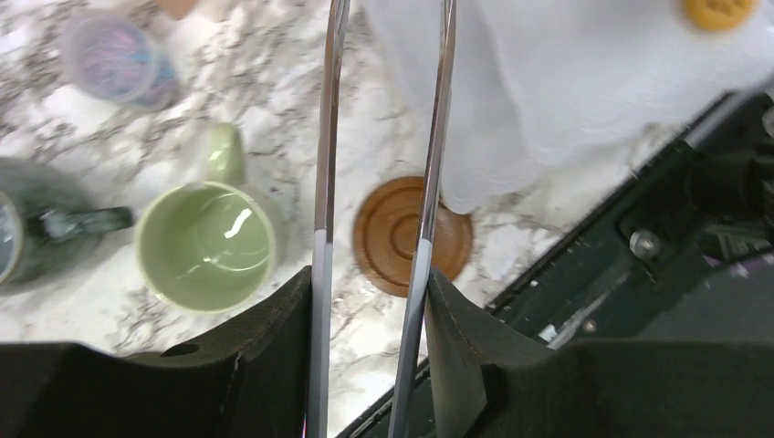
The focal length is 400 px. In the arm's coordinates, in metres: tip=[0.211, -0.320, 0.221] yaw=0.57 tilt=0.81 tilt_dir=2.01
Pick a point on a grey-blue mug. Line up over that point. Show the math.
Grey-blue mug: at (55, 225)
Going straight down, the gripper lands at: (349, 228)
Error right in the image ≈ -0.191 m
Error up in the image ≈ 0.010 m
Image right, in the arm's axes = (cos(yaw), sin(yaw)) = (cos(0.57), sin(0.57)) = (0.842, 0.540)
Image up, in the arm's axes = (-sin(yaw), cos(yaw)) = (-0.540, 0.842)
Move = error right · image right + error up · image up = -0.191 · (0.842, 0.540) + 0.010 · (-0.540, 0.842) = (-0.166, -0.095) m
New position = tip + move = (0.211, -0.320) + (-0.166, -0.095) = (0.045, -0.415) m
Distance to move = √((-0.166)² + (-0.095)²) = 0.191 m
Lined up to begin with (within 0.02 m)? 0.191 ≥ 0.02, so no
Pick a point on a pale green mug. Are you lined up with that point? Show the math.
Pale green mug: at (211, 237)
Going straight down, the gripper lands at: (349, 228)
Error right in the image ≈ -0.111 m
Error up in the image ≈ -0.005 m
Image right, in the arm's axes = (cos(yaw), sin(yaw)) = (cos(0.57), sin(0.57)) = (0.842, 0.540)
Image up, in the arm's axes = (-sin(yaw), cos(yaw)) = (-0.540, 0.842)
Move = error right · image right + error up · image up = -0.111 · (0.842, 0.540) + (-0.005) · (-0.540, 0.842) = (-0.091, -0.064) m
New position = tip + move = (0.211, -0.320) + (-0.091, -0.064) = (0.120, -0.384) m
Distance to move = √((-0.091)² + (-0.064)²) = 0.111 m
Lined up (within 0.02 m)? 0.111 ≥ 0.02, so no
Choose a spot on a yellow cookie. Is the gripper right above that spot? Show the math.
Yellow cookie: at (713, 20)
Going straight down, the gripper lands at: (349, 228)
Error right in the image ≈ 0.203 m
Error up in the image ≈ 0.129 m
Image right, in the arm's axes = (cos(yaw), sin(yaw)) = (cos(0.57), sin(0.57)) = (0.842, 0.540)
Image up, in the arm's axes = (-sin(yaw), cos(yaw)) = (-0.540, 0.842)
Move = error right · image right + error up · image up = 0.203 · (0.842, 0.540) + 0.129 · (-0.540, 0.842) = (0.101, 0.218) m
New position = tip + move = (0.211, -0.320) + (0.101, 0.218) = (0.312, -0.102) m
Distance to move = √(0.101² + 0.218²) = 0.240 m
Lined up (within 0.02 m)? 0.240 ≥ 0.02, so no
